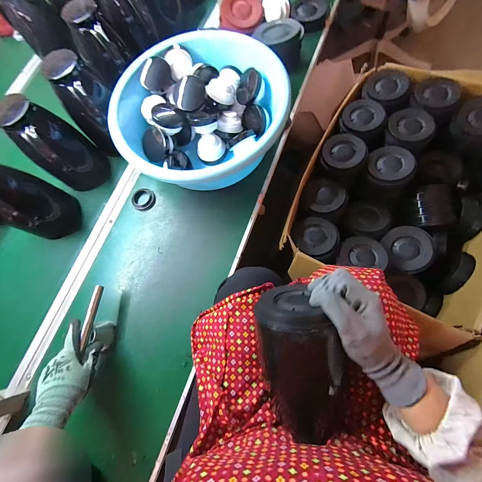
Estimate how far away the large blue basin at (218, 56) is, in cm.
57.3
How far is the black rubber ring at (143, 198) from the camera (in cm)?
59.5
